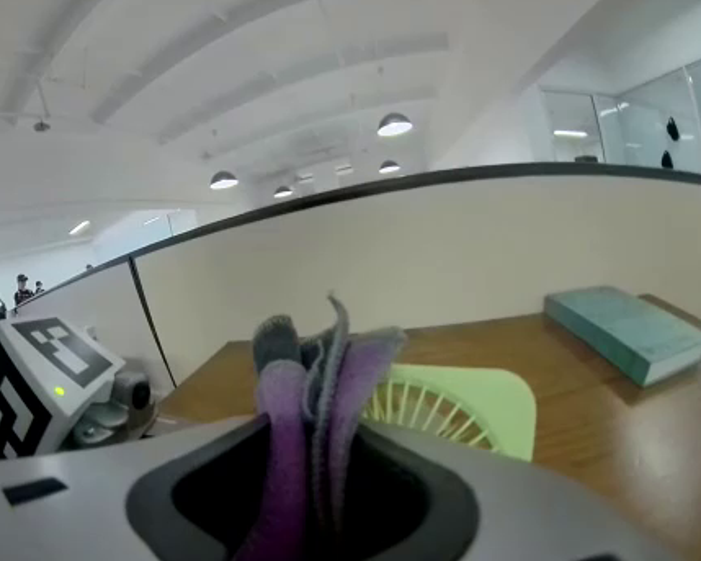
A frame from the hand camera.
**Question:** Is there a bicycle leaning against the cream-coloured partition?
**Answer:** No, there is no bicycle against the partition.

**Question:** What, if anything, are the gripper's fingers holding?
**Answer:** They don't appear to be holding anything clearly visible.

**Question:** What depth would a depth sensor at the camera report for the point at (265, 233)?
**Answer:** Approximately 458 mm.

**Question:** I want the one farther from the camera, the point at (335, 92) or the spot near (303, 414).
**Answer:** The point at (335, 92).

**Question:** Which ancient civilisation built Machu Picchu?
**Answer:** The Inca

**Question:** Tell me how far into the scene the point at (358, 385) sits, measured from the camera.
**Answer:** Approximately 93 mm.

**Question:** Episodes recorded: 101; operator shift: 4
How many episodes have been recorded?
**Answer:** 101 episodes

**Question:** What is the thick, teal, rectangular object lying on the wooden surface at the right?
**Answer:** It looks like a thick book or a book-shaped box.

